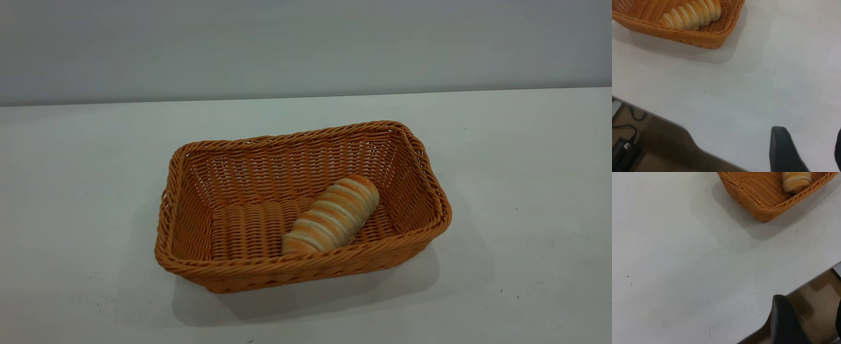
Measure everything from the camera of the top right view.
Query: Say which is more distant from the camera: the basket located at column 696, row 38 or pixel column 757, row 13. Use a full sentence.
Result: Of the two, the basket located at column 696, row 38 and pixel column 757, row 13, the farther is pixel column 757, row 13.
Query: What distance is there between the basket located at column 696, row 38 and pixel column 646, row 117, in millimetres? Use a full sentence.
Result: The segment joining the basket located at column 696, row 38 and pixel column 646, row 117 has a length of 960mm.
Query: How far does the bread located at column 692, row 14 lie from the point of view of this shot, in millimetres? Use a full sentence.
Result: From where the picture was taken, the bread located at column 692, row 14 is about 465mm away.
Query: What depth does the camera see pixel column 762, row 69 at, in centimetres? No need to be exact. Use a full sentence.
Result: Along the camera's viewing axis, pixel column 762, row 69 is 48cm out.
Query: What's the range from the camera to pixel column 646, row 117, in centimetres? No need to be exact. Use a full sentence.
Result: Seen from the camera, pixel column 646, row 117 lies at a depth of 126cm.
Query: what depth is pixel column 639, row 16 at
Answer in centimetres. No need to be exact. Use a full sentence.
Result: The range from the camera to pixel column 639, row 16 is 52cm.
